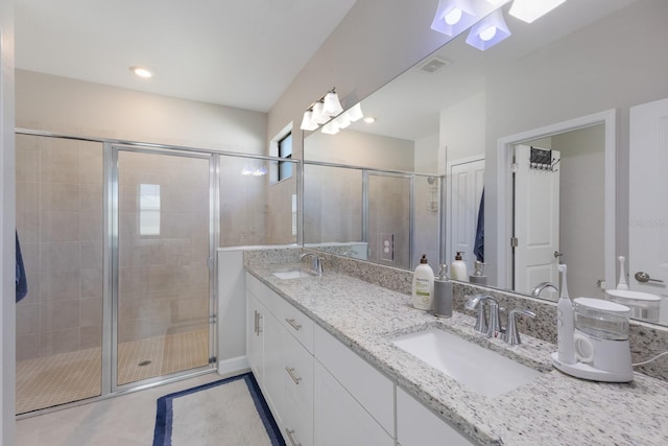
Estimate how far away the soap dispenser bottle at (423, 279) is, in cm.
115.3
